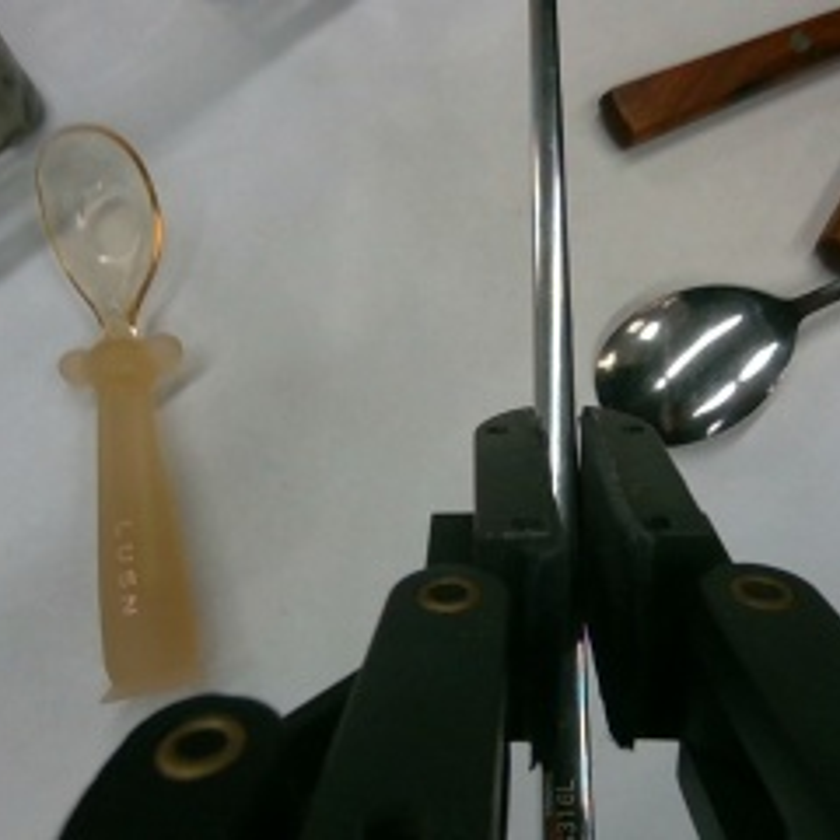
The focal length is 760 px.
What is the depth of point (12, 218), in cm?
18.4
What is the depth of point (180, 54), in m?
0.200
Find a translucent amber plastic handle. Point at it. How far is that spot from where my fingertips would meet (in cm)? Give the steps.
Where the fingertips would meet: pixel (561, 471), depth: about 11.4 cm
Translucent amber plastic handle: pixel (148, 617), depth: about 15.5 cm
Forward = object depth - fingertip depth = 15.5 - 11.4 = 4.1 cm
Right of the fingertips: about -8.1 cm
Down from the fingertips: about 3.3 cm
Distance = sqrt(forward^2 + right^2 + down^2) = sqrt(4.1^2 + (-8.1)^2 + 3.3^2) = 9.7 cm
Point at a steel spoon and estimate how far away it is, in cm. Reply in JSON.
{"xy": [694, 358], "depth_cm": 18.7}
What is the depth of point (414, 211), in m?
0.198
